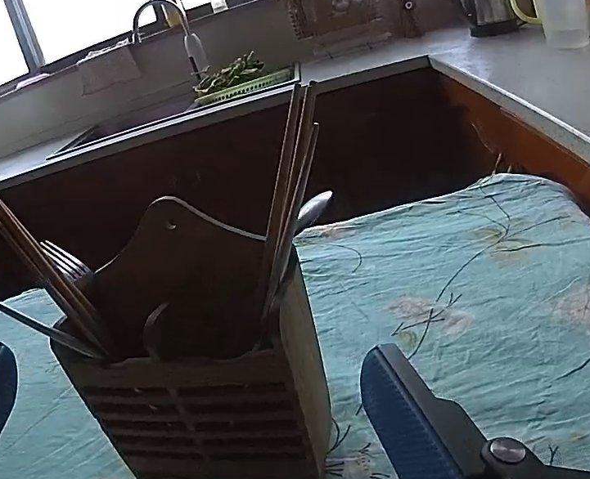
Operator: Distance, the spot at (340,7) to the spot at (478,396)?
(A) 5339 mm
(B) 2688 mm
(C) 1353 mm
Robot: (C) 1353 mm
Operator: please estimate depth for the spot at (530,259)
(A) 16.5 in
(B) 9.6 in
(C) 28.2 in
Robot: (A) 16.5 in
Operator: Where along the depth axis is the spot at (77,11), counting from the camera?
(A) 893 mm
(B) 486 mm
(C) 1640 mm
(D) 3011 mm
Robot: (C) 1640 mm
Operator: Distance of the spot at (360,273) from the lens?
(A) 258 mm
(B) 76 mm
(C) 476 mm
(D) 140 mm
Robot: (C) 476 mm
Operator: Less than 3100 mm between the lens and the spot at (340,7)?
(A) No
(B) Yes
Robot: (B) Yes
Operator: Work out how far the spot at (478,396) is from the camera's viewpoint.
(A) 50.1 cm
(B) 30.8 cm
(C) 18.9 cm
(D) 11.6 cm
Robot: (B) 30.8 cm
